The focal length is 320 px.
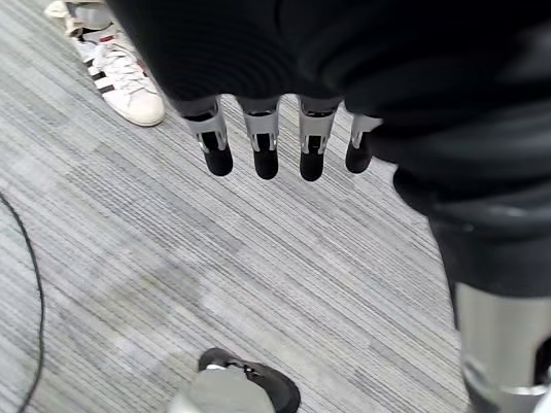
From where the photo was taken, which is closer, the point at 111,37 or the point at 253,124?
the point at 253,124

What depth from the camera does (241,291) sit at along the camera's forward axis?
23.88 inches

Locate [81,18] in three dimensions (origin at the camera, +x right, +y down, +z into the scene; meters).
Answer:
(-0.369, -0.361, 0.663)

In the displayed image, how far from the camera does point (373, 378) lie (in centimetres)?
59.7

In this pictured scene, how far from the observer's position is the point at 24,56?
2.234ft

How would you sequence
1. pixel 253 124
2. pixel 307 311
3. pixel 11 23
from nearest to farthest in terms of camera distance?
pixel 253 124 → pixel 307 311 → pixel 11 23

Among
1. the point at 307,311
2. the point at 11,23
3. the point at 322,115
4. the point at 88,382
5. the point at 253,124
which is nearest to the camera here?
the point at 322,115

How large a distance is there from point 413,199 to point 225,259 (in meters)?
0.584

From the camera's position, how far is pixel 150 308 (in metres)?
0.568

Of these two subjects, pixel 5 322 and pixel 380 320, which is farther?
pixel 380 320

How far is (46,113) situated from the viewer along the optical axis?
0.651 m

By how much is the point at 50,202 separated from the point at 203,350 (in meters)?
0.370

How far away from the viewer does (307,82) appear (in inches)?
3.23

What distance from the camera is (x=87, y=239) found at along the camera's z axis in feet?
1.925

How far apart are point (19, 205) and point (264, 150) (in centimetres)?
58.7

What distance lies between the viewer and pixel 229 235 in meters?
0.638

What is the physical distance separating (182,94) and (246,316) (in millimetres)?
553

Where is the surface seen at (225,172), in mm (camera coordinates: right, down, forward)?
(-29, -20, 192)

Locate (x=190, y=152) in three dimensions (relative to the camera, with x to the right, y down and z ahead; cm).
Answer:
(-17.3, -10.9, 68.1)

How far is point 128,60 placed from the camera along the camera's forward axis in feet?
2.328

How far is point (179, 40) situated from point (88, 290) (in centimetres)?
59.5

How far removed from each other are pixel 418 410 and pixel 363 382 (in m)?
0.128
